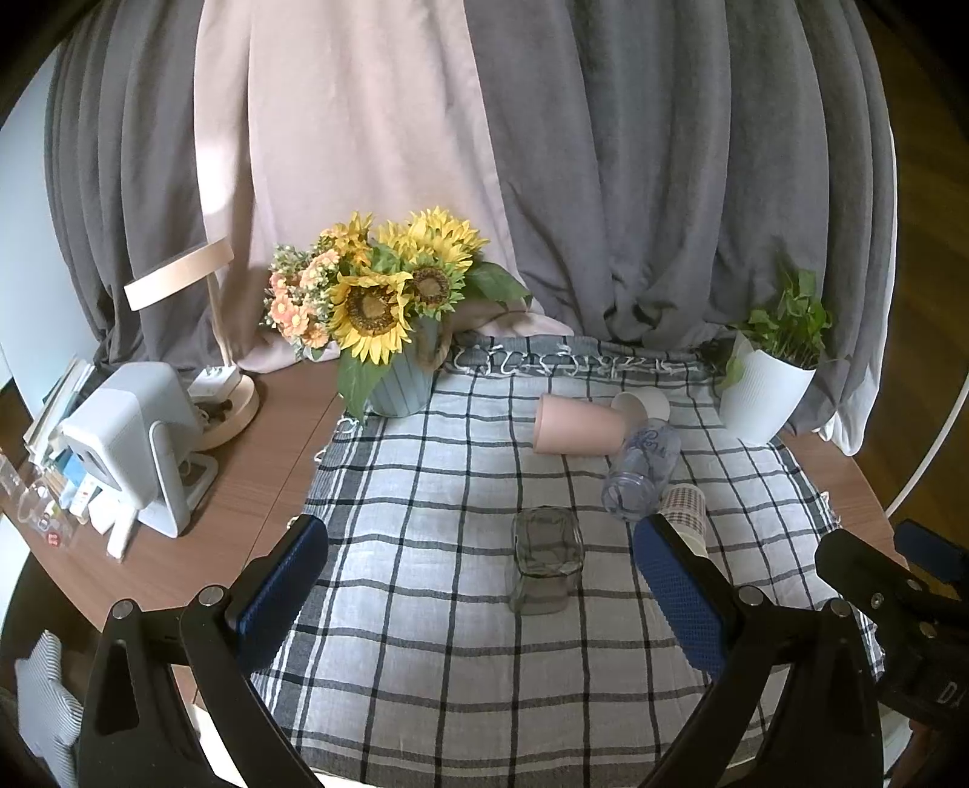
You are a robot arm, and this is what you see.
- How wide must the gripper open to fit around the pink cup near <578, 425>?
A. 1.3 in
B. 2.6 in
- B.
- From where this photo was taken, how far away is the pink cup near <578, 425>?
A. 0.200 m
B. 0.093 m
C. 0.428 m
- C.
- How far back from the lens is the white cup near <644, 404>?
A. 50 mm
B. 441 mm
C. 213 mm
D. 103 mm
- B.
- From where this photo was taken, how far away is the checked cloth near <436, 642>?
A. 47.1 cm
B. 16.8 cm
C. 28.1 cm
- C.
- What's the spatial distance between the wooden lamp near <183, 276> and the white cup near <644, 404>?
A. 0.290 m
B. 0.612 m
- B.
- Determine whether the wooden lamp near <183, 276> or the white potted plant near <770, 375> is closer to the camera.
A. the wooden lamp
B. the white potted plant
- A.
